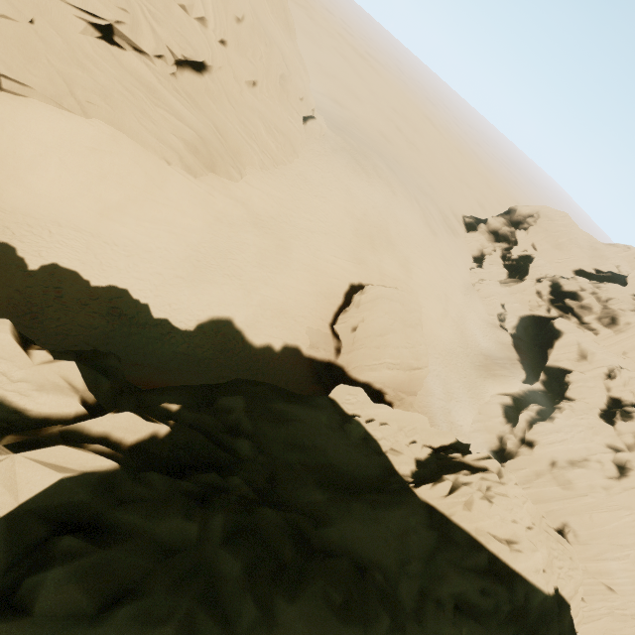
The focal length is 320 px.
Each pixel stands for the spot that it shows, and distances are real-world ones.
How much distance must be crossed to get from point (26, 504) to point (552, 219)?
8360 cm

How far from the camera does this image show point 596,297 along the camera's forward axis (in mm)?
47750

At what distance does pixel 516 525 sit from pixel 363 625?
8295 millimetres

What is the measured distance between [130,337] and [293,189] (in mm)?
19755

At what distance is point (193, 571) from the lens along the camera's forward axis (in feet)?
18.6

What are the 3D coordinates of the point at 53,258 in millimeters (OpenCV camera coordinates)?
(-14626, -3266, 17562)

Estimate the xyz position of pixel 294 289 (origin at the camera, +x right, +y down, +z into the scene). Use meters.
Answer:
(-1.92, -2.33, 26.16)

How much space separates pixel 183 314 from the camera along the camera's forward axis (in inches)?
818

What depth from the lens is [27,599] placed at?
4066 mm

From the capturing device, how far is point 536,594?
1096 centimetres

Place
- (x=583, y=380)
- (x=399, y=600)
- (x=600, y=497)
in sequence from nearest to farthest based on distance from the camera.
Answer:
1. (x=399, y=600)
2. (x=600, y=497)
3. (x=583, y=380)

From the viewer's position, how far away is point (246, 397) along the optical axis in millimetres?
11961

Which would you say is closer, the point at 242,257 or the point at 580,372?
the point at 242,257

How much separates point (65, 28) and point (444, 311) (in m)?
41.4

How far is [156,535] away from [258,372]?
1652 cm

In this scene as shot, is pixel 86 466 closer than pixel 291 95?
Yes

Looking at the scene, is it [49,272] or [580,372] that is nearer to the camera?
[49,272]

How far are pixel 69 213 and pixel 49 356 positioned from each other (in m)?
16.8

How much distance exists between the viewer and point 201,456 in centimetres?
818

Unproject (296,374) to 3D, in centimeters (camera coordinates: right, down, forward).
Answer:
(-160, 429, 2388)

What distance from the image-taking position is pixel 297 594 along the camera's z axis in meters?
6.99

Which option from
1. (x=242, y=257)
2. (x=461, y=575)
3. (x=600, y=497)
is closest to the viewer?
(x=461, y=575)

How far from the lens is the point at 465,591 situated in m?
10.3
